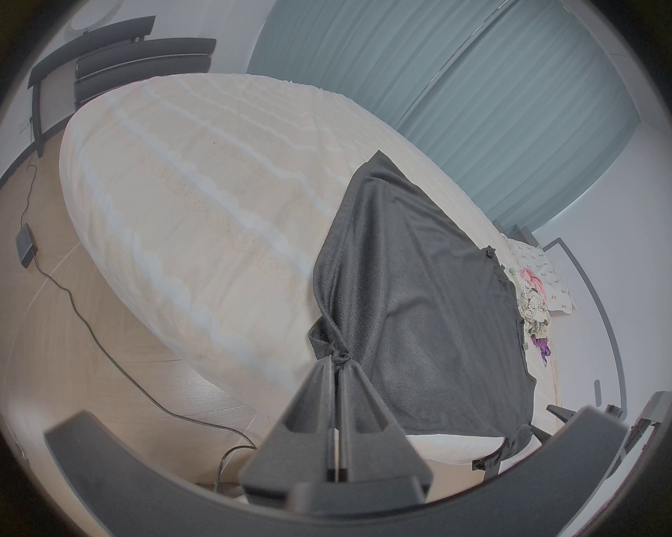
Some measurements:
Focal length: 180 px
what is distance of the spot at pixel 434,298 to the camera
Roughly 197 millimetres from the viewpoint.

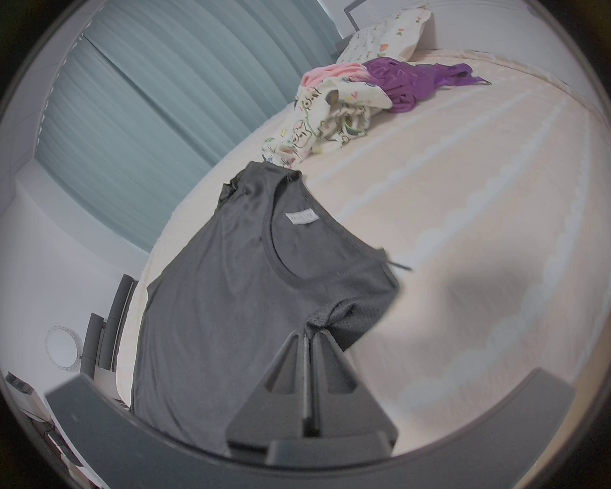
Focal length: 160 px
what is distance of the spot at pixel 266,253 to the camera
Roughly 183 millimetres from the viewpoint.

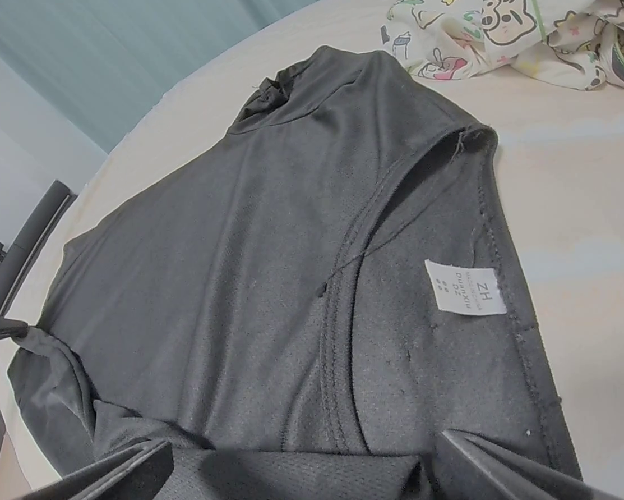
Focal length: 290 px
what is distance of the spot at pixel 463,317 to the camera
Roughly 97 millimetres from the viewpoint.

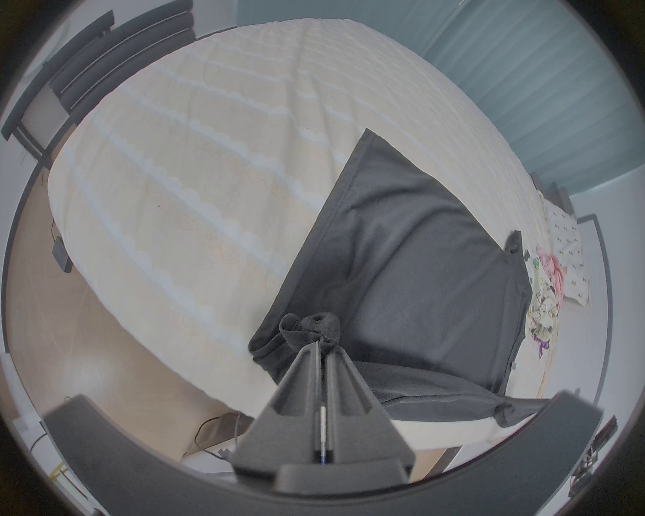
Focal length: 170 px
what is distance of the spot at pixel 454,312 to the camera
Roughly 206 millimetres from the viewpoint.

